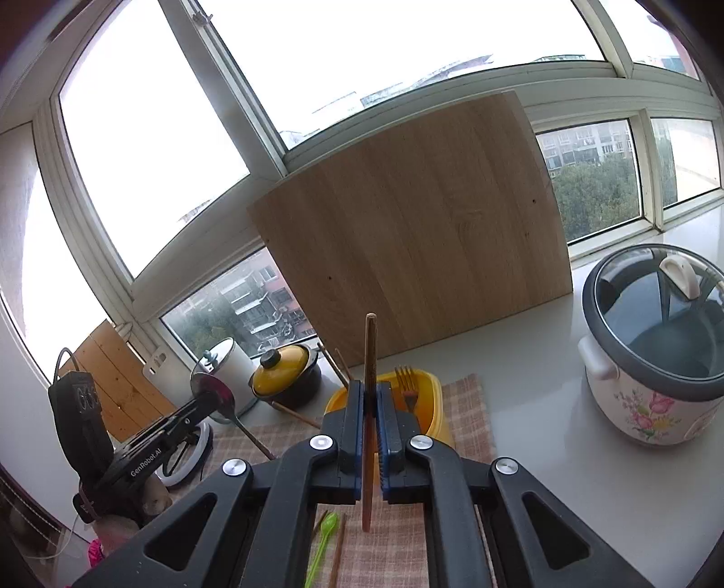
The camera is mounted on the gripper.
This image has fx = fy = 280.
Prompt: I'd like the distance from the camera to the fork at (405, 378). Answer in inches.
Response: 13.1 inches.

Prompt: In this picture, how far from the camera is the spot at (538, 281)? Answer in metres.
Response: 0.468 metres.

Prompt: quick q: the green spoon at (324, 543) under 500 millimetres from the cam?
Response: Yes.

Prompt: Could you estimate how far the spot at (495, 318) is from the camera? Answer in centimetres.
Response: 52.1 centimetres.

